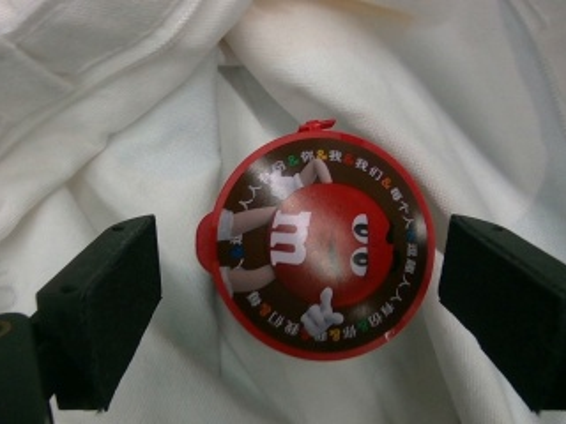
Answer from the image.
* **the cloth bag at [87, 108] vs the red lid at [313, 235] nearer camera:** red lid
* **required jaw opening for the red lid at [313, 235] (inches):** 2.5
